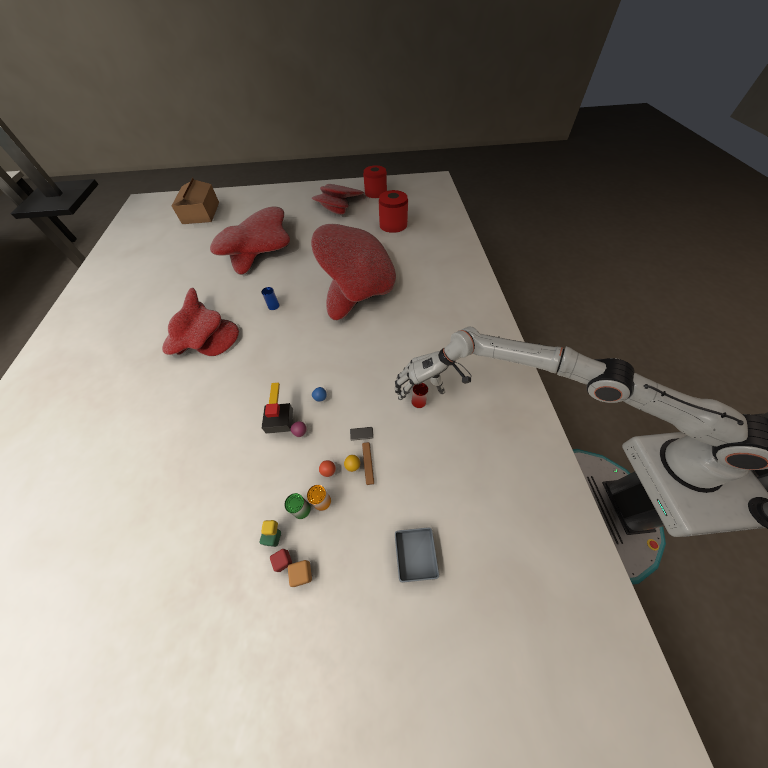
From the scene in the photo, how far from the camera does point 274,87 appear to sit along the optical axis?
12.336 feet

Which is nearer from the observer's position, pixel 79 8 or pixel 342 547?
pixel 342 547

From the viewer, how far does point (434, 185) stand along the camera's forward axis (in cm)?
229.1

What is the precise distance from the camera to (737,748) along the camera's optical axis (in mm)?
1269

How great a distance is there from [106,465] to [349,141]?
479.2 cm

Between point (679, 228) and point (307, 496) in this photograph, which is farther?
point (679, 228)

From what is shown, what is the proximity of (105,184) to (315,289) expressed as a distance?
460.8 centimetres

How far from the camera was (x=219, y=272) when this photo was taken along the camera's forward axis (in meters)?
1.80

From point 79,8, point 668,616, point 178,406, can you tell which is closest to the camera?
point 178,406

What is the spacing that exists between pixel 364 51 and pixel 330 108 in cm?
67.4

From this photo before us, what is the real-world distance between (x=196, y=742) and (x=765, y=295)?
448.7cm

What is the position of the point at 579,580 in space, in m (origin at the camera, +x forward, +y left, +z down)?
(0.944, -0.589, 0.592)

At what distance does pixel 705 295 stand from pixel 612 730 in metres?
3.34

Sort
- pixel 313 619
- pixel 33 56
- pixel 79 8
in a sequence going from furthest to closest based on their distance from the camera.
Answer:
pixel 33 56 > pixel 79 8 > pixel 313 619

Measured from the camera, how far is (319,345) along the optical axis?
1.48 m

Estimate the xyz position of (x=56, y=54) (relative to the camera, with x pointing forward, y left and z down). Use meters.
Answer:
(3.386, 3.537, -3.559)

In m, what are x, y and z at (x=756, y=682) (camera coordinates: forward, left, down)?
(1.373, -1.632, 1.308)

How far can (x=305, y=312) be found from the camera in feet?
5.26

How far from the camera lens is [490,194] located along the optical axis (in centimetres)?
371.8

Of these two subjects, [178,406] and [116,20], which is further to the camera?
[116,20]

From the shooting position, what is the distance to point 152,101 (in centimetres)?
376.5

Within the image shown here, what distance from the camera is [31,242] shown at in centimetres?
342.5

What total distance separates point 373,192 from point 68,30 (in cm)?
411.1
